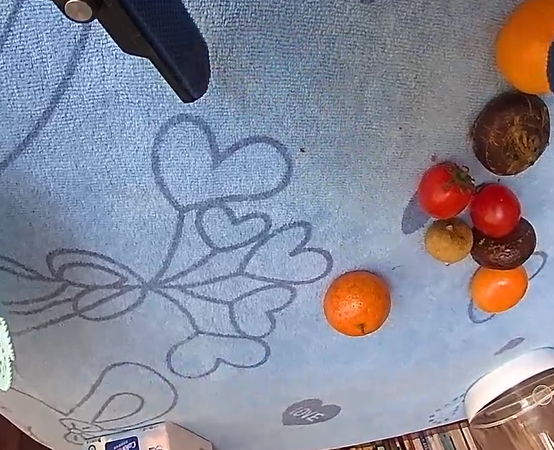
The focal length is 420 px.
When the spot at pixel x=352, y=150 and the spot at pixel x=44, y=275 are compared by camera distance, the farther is the spot at pixel x=44, y=275.
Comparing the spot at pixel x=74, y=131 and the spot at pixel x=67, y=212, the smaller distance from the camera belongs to the spot at pixel x=74, y=131.
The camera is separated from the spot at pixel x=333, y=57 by 6 inches.
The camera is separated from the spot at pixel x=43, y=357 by 11 inches.
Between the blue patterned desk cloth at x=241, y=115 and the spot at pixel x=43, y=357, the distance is 10 inches.
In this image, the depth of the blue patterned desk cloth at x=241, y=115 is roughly 6 inches.
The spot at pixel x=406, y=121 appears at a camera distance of 7 inches.
